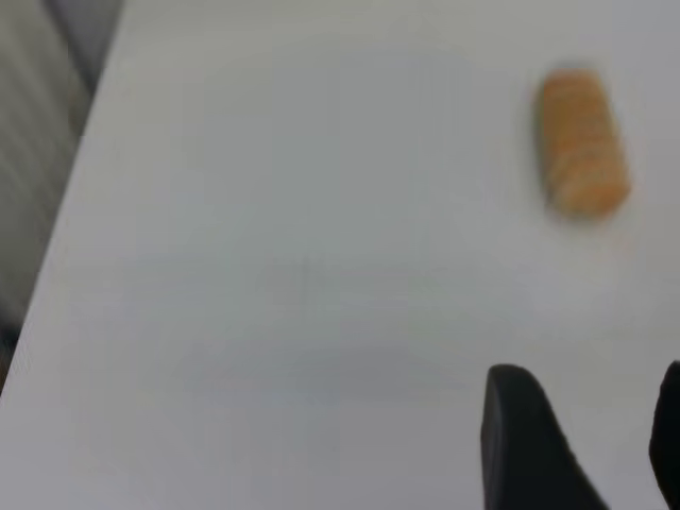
What's the camera's distance to point [392, 479] (centimeters)? No need to be exact.
43 centimetres

Tell me the distance from the viewpoint to point [265, 57]. In centimeters, please. No need to be exact.
64 centimetres

How far away does point [307, 395] sit from the point where this was shot (centimeters)? No need to be exact.
46 centimetres

